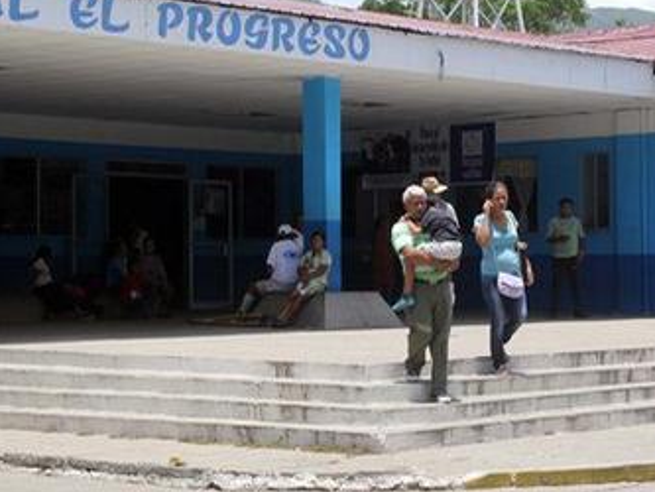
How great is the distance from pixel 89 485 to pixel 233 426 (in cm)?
170

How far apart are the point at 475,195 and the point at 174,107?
510cm

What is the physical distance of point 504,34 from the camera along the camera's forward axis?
23.3 meters

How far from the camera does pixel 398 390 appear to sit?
13.1m

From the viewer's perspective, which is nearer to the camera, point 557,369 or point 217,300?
point 557,369

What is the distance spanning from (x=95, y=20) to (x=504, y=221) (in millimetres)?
4916

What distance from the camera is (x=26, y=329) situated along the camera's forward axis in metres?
20.0

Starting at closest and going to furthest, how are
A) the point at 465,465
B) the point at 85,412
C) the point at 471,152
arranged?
the point at 465,465, the point at 85,412, the point at 471,152

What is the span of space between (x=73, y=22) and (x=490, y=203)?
4.87 m

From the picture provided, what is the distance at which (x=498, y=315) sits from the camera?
13793 millimetres

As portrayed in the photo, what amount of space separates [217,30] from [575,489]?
7788mm

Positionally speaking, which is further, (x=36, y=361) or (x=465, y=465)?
(x=36, y=361)

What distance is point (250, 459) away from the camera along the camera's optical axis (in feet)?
39.7

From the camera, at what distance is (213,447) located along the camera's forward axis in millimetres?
12902

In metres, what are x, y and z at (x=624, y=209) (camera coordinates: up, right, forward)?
(0.53, 4.31, 24.41)

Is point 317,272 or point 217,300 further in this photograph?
point 217,300

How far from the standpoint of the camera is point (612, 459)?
11.9 metres

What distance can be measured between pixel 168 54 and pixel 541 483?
8.01m

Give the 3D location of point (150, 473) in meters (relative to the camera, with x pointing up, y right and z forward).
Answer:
(-1.58, -1.23, 11.80)

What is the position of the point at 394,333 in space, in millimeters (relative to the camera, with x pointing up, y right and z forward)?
(-949, 725, 18317)

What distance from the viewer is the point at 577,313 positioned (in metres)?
23.2

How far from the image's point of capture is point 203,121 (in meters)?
26.0

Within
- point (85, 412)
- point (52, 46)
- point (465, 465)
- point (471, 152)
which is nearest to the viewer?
point (465, 465)
